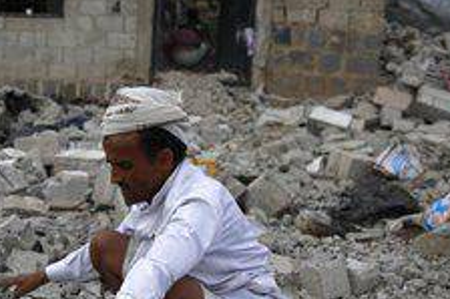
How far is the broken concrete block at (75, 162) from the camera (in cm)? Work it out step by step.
Edge pixels: (53, 160), (105, 161)
Physical size ~ 38.7 cm
Apparent size = sqrt((105 - 53)**2 + (161 - 160)**2) = 52 px
Focal length ~ 740 px
Distance from the camera = focal length * physical size / apparent size = 740 * 38.7 / 52 = 550.7 cm
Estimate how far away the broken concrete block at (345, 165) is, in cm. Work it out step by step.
Edge pixels: (325, 165), (371, 165)
Physical size ~ 35.1 cm
Apparent size = 371 - 325 = 46 px
Distance from the camera = focal length * physical size / apparent size = 740 * 35.1 / 46 = 564.7 cm
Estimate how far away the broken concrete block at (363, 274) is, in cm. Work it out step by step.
Edge pixels: (361, 260), (361, 294)
Physical size ~ 16.5 cm
Apparent size = 294 - 260 = 34 px
Distance from the camera = focal length * physical size / apparent size = 740 * 16.5 / 34 = 359.1 cm
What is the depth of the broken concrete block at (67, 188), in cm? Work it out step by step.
Edge pixels: (42, 191), (92, 191)
Physical size ~ 32.3 cm
Apparent size = 92 - 42 = 50 px
Distance from the camera = focal length * physical size / apparent size = 740 * 32.3 / 50 = 478.0 cm
